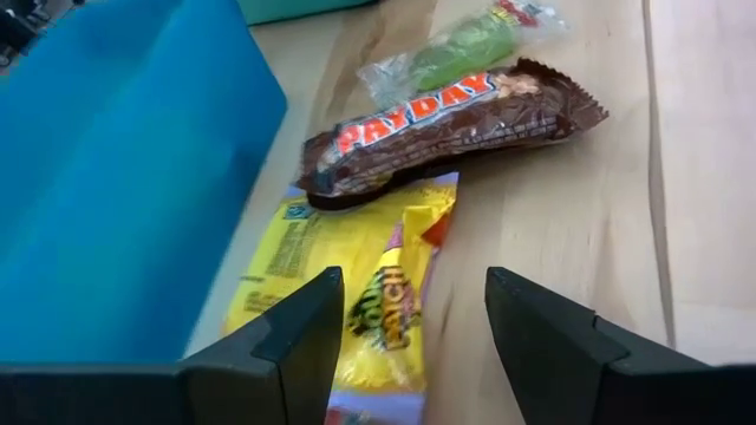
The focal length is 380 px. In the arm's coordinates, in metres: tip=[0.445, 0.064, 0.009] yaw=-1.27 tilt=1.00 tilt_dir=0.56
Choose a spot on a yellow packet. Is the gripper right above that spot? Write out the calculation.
Yellow packet: pixel (354, 278)
Where the gripper would land: (416, 282)
Error right in the image ≈ -0.019 m
Error up in the image ≈ 0.004 m
Image right, in the arm's axes = (cos(yaw), sin(yaw)) = (cos(-1.27), sin(-1.27)) = (0.296, -0.955)
Image up, in the arm's axes = (-sin(yaw), cos(yaw)) = (0.955, 0.296)
Move = error right × image right + error up × image up = -0.019 × (0.296, -0.955) + 0.004 × (0.955, 0.296) = (-0.002, 0.019) m
Target = tip + move = (0.445, 0.064) + (-0.002, 0.019) = (0.443, 0.083) m
Length of the move = √((-0.002)² + 0.019²) = 0.019 m
Lined up (within 0.02 m)? 0.019 < 0.02, so yes
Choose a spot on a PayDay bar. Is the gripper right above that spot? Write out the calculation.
PayDay bar: pixel (455, 112)
Where the gripper would land: (416, 282)
Error right in the image ≈ 0.020 m
Error up in the image ≈ 0.048 m
Image right, in the arm's axes = (cos(yaw), sin(yaw)) = (cos(-1.27), sin(-1.27)) = (0.296, -0.955)
Image up, in the arm's axes = (-sin(yaw), cos(yaw)) = (0.955, 0.296)
Move = error right × image right + error up × image up = 0.020 × (0.296, -0.955) + 0.048 × (0.955, 0.296) = (0.052, -0.005) m
Target = tip + move = (0.445, 0.064) + (0.052, -0.005) = (0.497, 0.059) m
Length of the move = √(0.052² + (-0.005)²) = 0.052 m
Lined up (within 0.02 m)? 0.052 ≥ 0.02, so no
